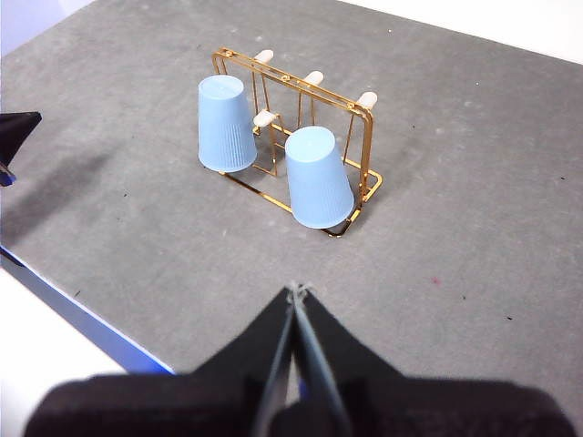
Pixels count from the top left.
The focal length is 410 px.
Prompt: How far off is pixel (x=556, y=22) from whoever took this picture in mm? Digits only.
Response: 692

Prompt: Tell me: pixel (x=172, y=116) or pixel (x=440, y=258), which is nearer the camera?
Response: pixel (x=440, y=258)

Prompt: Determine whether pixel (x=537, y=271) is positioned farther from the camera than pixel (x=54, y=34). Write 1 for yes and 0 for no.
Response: 0

